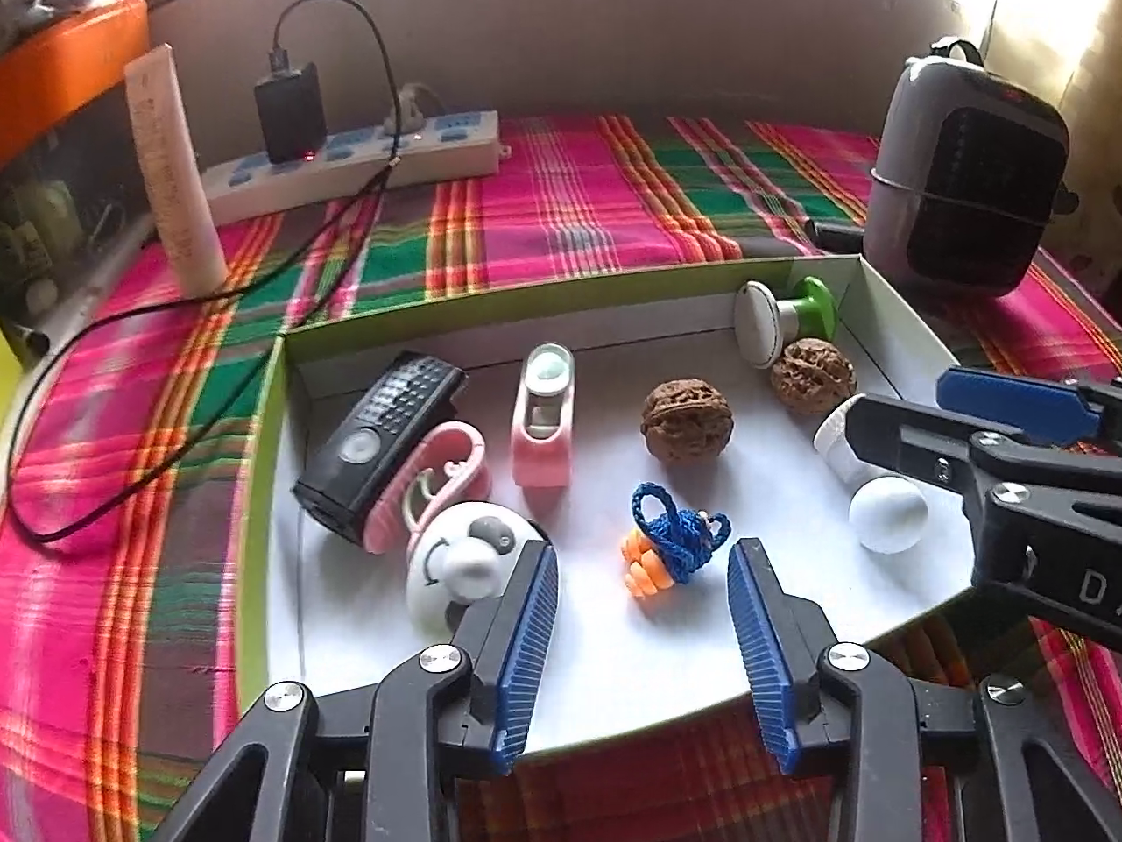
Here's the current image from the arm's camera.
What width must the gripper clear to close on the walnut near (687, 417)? About 2.9 cm.
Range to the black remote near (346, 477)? About 13.8 cm.
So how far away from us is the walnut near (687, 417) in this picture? About 16.6 cm.
